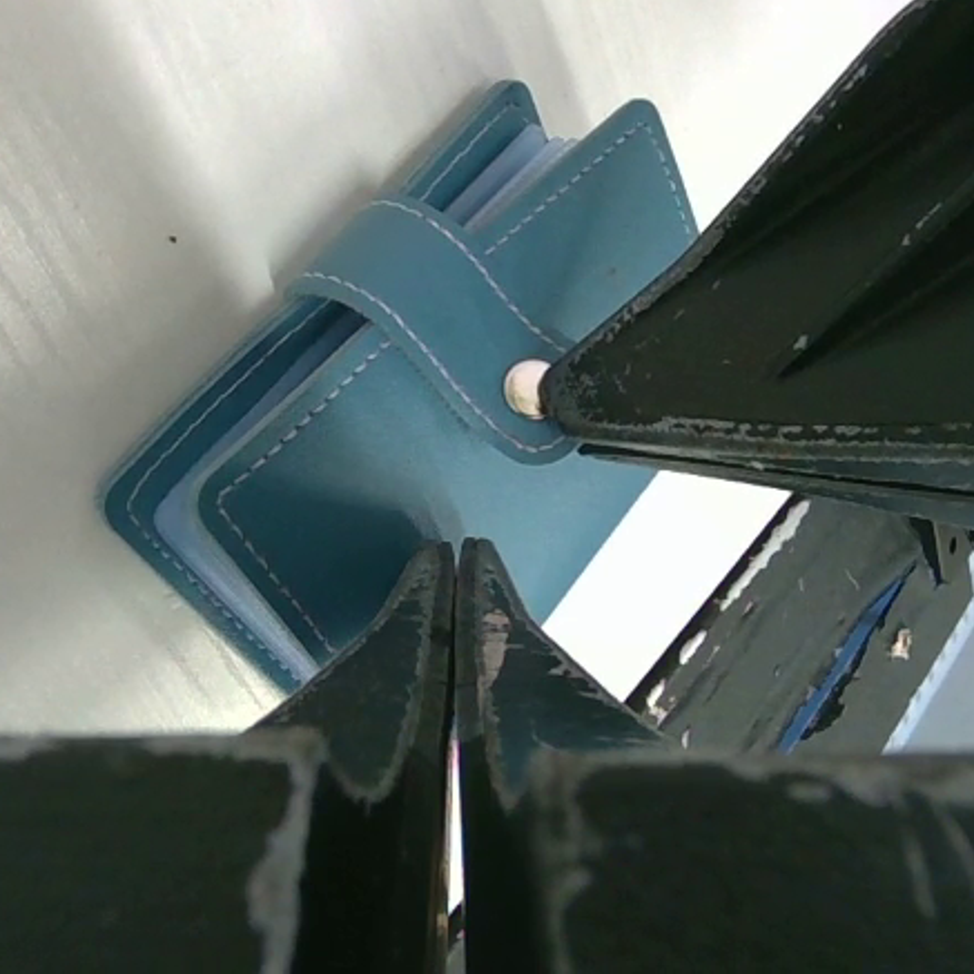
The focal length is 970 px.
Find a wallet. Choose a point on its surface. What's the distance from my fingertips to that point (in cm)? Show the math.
Where the fingertips would meet: pixel (454, 563), depth ~ 14.9 cm
Wallet: pixel (344, 451), depth ~ 13.6 cm
Ahead = object depth - fingertip depth = 13.6 - 14.9 = -1.3 cm
Right of the fingertips ~ -1.5 cm
Down from the fingertips ~ -1.7 cm
Straight-line distance = sqrt(ahead**2 + right**2 + down**2) = sqrt((-1.3)**2 + (-1.5)**2 + (-1.7)**2) = 2.6 cm
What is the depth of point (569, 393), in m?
0.14
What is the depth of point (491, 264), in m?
0.15
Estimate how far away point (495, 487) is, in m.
0.16
